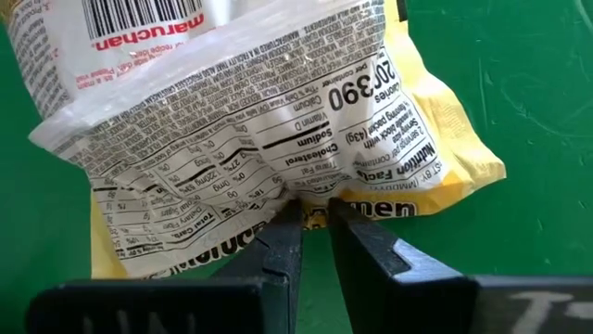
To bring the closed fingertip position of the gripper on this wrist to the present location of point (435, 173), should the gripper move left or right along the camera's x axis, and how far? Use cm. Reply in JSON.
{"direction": "right", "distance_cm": 3.1}

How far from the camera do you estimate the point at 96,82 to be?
7.7 cm

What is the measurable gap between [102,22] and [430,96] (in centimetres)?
9.2

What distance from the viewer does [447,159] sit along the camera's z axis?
0.091 metres

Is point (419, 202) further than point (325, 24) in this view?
Yes

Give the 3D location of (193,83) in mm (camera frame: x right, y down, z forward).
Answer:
(-24, -20, 72)

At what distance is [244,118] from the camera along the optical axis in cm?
7.7

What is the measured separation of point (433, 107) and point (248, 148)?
2.22 inches

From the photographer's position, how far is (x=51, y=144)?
7.7 centimetres

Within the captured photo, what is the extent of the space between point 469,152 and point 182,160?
0.281 feet

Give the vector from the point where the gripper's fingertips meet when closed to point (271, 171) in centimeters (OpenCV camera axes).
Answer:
(-1.7, -1.7, -1.9)

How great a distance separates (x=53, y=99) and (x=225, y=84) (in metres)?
0.048

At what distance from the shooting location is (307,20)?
0.069 meters

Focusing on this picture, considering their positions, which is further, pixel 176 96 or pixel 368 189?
pixel 368 189

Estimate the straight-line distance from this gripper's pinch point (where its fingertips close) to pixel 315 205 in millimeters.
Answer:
8

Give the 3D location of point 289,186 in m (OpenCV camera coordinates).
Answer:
(-0.001, 0.006, 0.095)

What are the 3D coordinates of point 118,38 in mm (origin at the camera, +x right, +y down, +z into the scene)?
(-45, -33, 77)

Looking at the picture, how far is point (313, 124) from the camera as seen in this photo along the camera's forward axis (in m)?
0.080

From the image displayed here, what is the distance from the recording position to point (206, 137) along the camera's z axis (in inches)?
3.15

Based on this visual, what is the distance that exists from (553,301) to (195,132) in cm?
7.5

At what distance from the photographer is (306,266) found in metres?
0.121

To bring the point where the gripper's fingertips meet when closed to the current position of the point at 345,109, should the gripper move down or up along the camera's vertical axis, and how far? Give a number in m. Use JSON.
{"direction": "up", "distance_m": 0.034}

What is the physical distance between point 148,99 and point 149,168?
2.1 centimetres

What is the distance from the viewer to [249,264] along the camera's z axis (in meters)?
0.063
